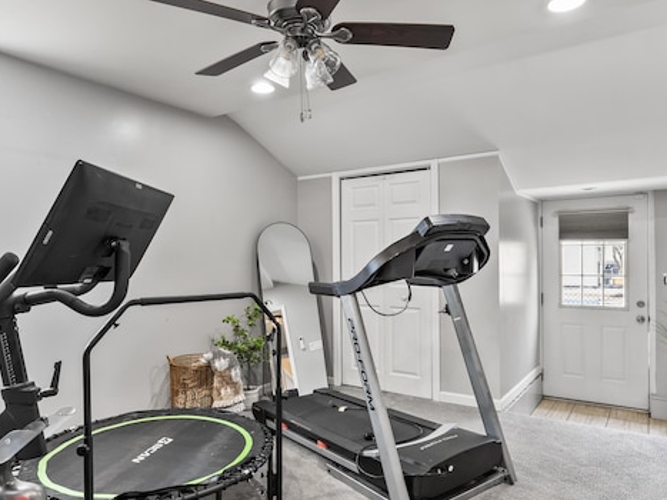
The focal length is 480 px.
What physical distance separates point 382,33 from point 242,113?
2440mm

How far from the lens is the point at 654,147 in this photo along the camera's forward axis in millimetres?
3654

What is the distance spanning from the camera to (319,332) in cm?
464

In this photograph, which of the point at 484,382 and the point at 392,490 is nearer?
the point at 392,490

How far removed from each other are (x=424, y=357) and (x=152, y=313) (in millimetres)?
2399

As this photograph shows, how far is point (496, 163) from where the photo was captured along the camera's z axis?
4.04 m

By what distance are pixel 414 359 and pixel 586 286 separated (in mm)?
2292

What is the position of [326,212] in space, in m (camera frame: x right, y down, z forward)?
(-0.08, -0.39, 4.95)

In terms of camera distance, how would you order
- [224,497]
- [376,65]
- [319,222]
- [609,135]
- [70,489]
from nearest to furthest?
1. [70,489]
2. [224,497]
3. [376,65]
4. [609,135]
5. [319,222]

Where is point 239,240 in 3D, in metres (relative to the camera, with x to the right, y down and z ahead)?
(-0.86, -0.08, 4.36)

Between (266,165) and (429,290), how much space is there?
6.52 ft

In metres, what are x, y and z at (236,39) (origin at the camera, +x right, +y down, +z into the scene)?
(-0.53, -1.15, 2.64)

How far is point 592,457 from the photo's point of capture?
9.72 ft

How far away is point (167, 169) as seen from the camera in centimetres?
377

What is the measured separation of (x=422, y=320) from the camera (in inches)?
174

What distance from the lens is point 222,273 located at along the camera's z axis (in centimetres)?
417

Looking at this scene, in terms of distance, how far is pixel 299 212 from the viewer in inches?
202

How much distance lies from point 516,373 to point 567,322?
1.25m

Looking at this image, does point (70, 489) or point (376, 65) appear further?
point (376, 65)

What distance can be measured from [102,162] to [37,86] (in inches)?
22.9

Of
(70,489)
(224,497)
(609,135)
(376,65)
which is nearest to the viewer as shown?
(70,489)

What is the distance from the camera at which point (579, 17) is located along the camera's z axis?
2456 millimetres
